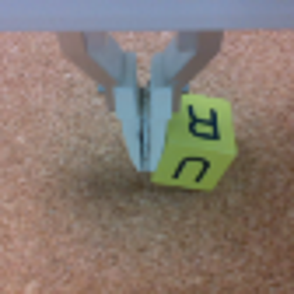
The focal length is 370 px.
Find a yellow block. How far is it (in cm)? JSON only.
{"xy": [190, 145], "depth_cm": 16.6}
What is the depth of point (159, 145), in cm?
23.9
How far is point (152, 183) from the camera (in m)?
0.206
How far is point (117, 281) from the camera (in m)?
0.178
